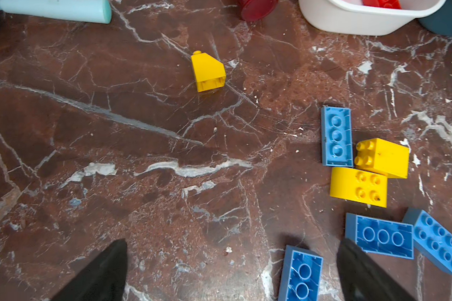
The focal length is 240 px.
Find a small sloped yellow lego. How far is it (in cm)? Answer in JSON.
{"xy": [207, 71], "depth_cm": 25.1}
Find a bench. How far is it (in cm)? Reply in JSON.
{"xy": [78, 135], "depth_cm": 25.3}
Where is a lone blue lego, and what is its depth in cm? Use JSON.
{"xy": [299, 286], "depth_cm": 23.3}
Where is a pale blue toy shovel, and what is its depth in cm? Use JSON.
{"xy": [4, 5], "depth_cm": 24.6}
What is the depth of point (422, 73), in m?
0.317
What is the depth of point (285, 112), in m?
0.285
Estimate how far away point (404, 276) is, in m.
0.262
